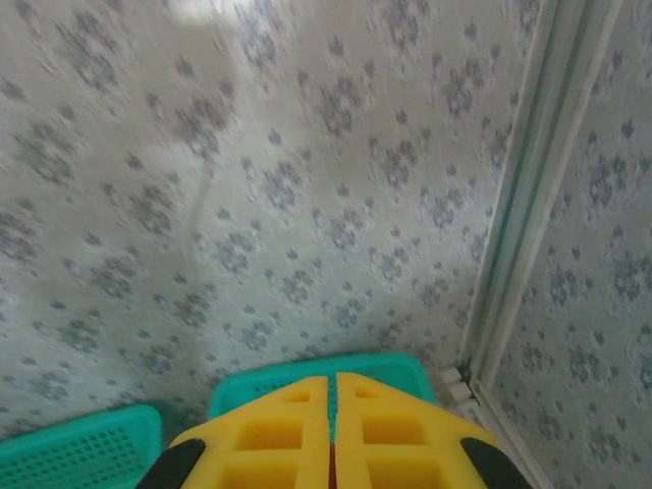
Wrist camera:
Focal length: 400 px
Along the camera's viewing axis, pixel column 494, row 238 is 47 cm out.
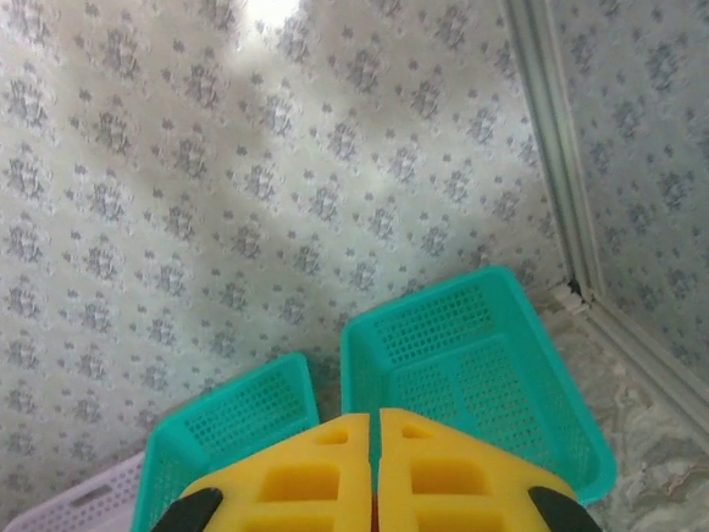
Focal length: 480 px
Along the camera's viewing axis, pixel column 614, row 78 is 47 cm out.
